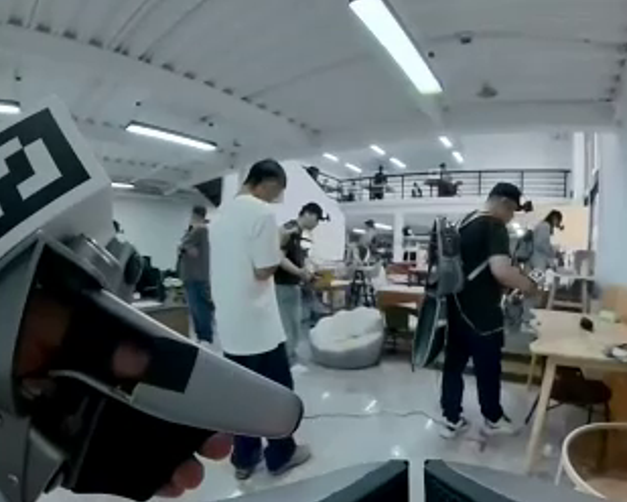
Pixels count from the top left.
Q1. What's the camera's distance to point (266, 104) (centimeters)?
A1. 350 cm.

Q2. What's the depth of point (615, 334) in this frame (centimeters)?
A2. 112 cm.

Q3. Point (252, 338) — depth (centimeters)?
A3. 133 cm.

